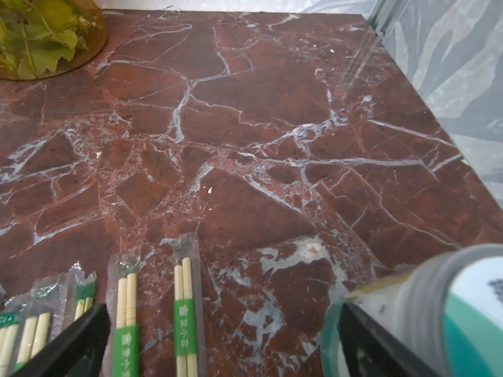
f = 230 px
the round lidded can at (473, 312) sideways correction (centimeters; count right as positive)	8.0
